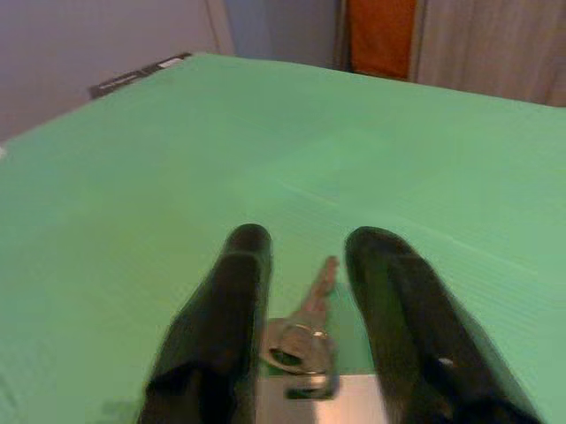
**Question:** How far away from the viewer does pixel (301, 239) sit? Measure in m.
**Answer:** 0.189 m

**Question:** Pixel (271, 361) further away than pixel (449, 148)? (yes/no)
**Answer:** no

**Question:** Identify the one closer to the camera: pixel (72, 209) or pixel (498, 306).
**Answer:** pixel (498, 306)

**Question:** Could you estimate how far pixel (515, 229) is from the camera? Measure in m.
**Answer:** 0.175 m

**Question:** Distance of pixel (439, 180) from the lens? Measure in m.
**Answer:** 0.209 m

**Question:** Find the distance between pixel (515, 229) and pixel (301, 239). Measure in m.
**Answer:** 0.105 m

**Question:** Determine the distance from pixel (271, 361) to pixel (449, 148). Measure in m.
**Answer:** 0.174 m

